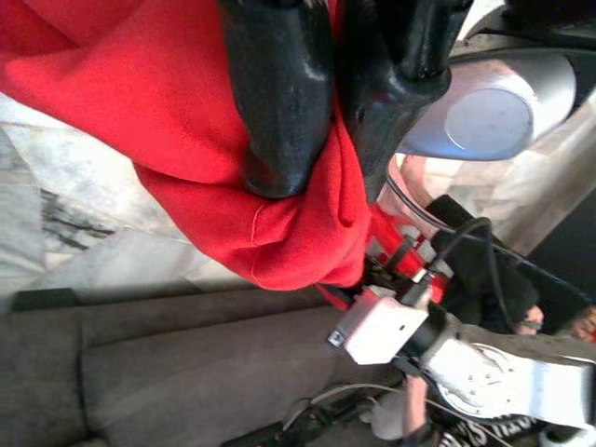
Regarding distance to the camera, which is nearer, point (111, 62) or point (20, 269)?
point (111, 62)

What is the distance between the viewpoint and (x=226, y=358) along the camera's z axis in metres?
0.96

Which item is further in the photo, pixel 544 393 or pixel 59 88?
pixel 544 393

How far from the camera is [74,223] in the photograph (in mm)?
889

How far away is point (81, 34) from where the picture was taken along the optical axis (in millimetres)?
83

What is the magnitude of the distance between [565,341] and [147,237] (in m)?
0.95

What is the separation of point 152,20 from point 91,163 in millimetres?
869

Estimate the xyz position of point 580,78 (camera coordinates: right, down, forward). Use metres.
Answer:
(0.187, -0.096, 0.244)

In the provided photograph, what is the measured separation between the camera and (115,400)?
82.3cm

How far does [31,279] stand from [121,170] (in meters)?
0.39

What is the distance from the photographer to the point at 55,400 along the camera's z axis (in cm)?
80.3

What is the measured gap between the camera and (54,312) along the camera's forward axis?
91.2 centimetres

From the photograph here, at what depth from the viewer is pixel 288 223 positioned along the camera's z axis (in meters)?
0.08

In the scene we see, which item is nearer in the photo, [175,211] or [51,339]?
[175,211]

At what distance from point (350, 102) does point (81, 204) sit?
0.96m

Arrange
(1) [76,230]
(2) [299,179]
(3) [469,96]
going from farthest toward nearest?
(1) [76,230] > (3) [469,96] > (2) [299,179]

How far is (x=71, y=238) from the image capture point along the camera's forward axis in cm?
91.0

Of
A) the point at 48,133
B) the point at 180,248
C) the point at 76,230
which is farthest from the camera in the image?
the point at 180,248

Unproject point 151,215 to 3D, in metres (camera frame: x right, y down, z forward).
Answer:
(-0.391, -0.018, 0.963)

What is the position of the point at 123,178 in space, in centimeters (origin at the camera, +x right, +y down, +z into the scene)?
(-42.1, -10.5, 86.9)

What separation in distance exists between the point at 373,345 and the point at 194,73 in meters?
0.21

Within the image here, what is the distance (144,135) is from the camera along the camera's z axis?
0.282ft

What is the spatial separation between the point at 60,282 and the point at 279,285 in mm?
1089
